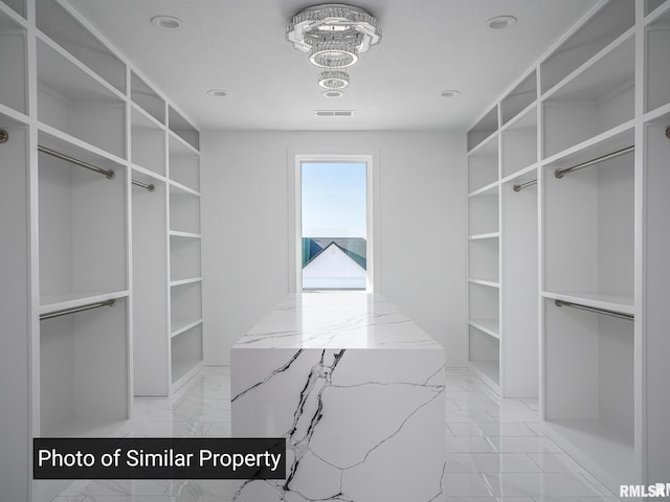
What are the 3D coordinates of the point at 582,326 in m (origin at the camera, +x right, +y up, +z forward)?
(1.64, -0.50, 3.30)

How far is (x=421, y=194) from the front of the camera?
5273mm

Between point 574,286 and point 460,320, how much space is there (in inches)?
80.0

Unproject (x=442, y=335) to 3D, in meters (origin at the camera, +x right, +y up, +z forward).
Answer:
(1.13, -0.89, 5.25)

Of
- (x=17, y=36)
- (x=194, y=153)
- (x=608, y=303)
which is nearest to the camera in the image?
(x=17, y=36)

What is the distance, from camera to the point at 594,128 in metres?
3.27

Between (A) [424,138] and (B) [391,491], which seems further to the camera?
(A) [424,138]

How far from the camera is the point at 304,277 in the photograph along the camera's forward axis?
18.0 ft

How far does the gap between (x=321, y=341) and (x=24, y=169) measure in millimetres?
1515

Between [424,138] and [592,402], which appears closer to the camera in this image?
[592,402]

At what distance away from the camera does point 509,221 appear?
13.5 ft

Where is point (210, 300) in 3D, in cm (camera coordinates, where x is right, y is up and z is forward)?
(-130, -52, 524)

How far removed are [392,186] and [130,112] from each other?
277 centimetres

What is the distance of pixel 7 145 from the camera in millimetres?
2164

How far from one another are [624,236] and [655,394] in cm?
123

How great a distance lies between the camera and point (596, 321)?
330 cm

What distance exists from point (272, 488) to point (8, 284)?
146 centimetres

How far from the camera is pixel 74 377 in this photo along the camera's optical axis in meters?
3.36

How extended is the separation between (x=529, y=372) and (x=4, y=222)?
3.76 metres

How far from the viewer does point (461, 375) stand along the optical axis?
16.1 feet

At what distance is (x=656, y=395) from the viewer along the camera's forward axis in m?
2.14

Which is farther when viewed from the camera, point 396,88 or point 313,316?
point 396,88

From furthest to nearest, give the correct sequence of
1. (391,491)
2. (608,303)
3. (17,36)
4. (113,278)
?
(113,278)
(608,303)
(17,36)
(391,491)
